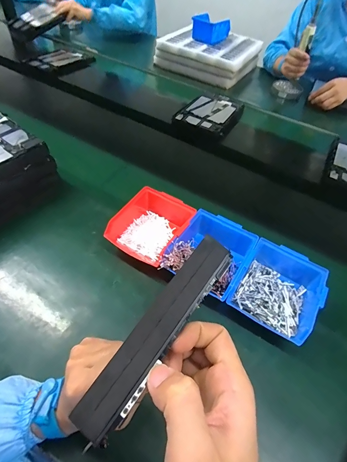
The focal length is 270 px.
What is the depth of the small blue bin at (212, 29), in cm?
107.5
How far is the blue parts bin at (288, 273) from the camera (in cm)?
45.4
